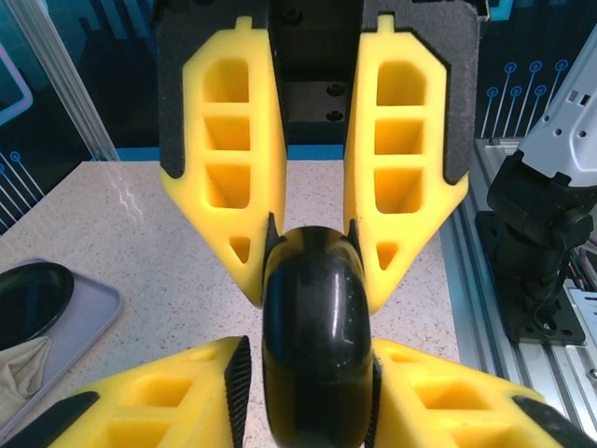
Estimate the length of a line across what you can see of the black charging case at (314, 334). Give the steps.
Physical size ~ 1.9 cm
Edges: (262, 334), (370, 334)
Size in pixels = 370 - 262 = 108 px
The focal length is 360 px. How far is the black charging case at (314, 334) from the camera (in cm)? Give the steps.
Depth = focal length * physical size / size in pixels = 360 * 1.9 / 108 = 6.3 cm
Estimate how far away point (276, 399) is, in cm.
6.0
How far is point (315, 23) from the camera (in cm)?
10.4
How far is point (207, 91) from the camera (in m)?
0.084
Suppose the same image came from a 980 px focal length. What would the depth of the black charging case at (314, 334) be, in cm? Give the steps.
Depth = focal length * physical size / size in pixels = 980 * 1.9 / 108 = 17.2 cm
